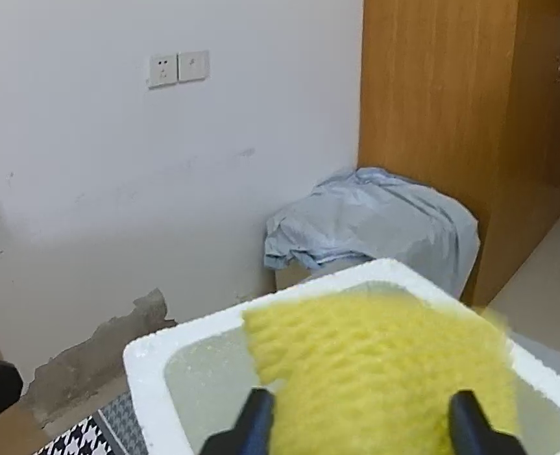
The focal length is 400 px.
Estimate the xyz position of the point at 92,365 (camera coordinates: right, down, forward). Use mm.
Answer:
(-576, 373, 1042)

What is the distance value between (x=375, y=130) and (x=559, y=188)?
59.01 inches

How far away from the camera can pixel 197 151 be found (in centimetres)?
112.4

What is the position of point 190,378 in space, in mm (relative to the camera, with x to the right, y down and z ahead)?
(-47, 73, 187)

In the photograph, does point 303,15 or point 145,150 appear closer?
point 145,150

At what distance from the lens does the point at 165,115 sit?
1021 millimetres

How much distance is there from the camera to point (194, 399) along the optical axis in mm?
183

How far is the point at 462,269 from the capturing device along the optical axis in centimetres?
123.3

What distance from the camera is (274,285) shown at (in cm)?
148.7

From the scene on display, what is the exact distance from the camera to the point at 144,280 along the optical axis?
1.120 m

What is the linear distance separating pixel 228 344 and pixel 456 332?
0.121 metres

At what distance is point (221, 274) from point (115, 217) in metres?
0.432

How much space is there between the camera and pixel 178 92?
1.020 metres

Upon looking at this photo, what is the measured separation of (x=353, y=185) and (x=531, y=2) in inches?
37.44

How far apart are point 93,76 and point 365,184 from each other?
101.4cm

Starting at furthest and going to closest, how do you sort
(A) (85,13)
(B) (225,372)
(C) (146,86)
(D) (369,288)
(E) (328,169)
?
1. (E) (328,169)
2. (C) (146,86)
3. (A) (85,13)
4. (D) (369,288)
5. (B) (225,372)

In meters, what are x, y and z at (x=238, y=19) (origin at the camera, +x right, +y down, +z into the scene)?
(-0.147, -0.613, 1.055)

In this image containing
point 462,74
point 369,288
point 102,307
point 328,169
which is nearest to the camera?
point 369,288

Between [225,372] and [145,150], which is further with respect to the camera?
[145,150]

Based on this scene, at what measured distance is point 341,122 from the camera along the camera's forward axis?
1472 millimetres

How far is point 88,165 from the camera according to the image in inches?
36.14

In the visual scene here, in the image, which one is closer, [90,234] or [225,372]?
[225,372]

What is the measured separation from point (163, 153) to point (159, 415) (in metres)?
0.986
